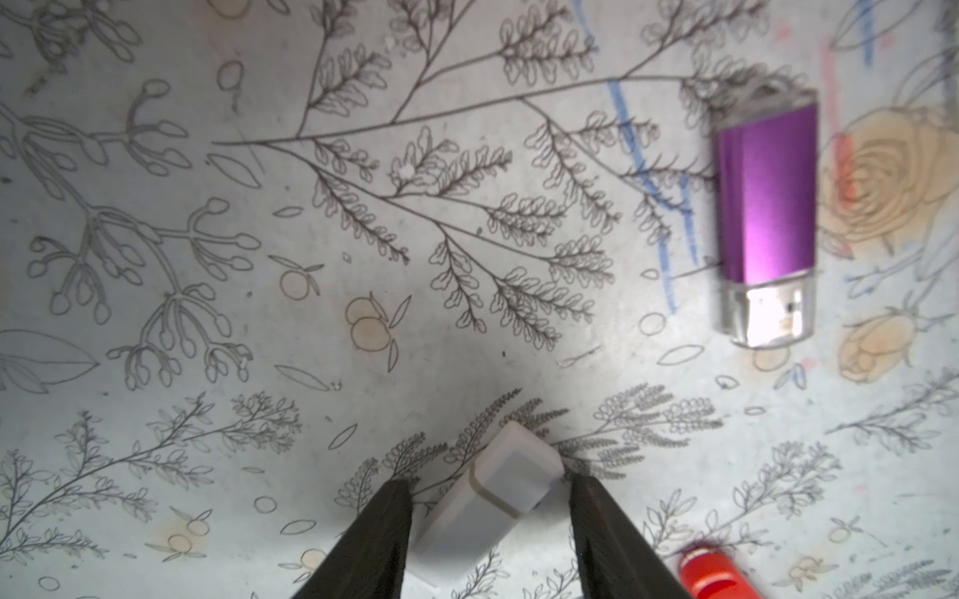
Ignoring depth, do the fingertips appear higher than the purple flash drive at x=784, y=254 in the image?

no

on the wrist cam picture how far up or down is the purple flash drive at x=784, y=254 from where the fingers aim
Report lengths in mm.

65 millimetres up

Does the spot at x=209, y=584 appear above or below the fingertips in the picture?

below

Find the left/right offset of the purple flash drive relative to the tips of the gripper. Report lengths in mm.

60 millimetres right

